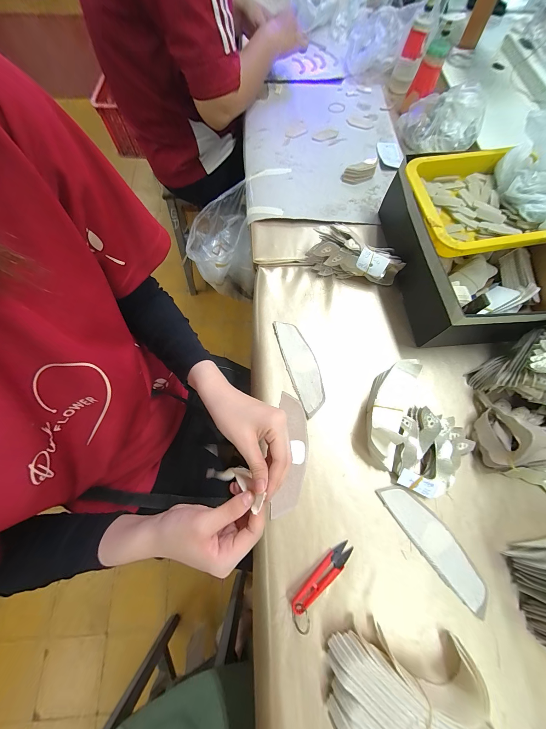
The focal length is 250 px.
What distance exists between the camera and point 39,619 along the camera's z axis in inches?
33.45

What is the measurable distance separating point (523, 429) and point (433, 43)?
0.791 metres

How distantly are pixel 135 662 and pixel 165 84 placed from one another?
1.606 metres

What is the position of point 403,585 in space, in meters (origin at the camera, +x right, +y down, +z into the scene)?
(0.173, 0.292, 0.331)

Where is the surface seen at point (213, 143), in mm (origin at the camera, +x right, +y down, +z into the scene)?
(-161, -593, 673)

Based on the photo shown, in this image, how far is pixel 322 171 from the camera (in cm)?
58.3

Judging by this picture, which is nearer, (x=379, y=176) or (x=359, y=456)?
(x=359, y=456)

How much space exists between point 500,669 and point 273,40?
124.8 cm

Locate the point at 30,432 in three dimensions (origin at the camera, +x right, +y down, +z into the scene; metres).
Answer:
(-0.206, 0.057, 0.213)

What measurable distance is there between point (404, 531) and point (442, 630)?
110 mm

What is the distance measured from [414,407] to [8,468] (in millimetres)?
487

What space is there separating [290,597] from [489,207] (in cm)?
66.4

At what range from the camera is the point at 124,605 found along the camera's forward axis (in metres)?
0.866

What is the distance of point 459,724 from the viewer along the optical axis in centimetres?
25.5

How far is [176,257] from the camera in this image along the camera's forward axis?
1.198 metres

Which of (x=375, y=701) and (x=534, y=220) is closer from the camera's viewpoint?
(x=375, y=701)

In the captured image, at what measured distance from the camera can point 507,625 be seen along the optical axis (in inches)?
12.31

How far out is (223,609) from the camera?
835mm

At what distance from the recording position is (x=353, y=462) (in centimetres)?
38.1

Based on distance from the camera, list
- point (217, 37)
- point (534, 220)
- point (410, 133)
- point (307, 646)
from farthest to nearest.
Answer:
1. point (410, 133)
2. point (217, 37)
3. point (534, 220)
4. point (307, 646)

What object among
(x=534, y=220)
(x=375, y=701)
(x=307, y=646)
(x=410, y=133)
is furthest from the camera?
(x=410, y=133)

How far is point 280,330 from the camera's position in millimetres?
456
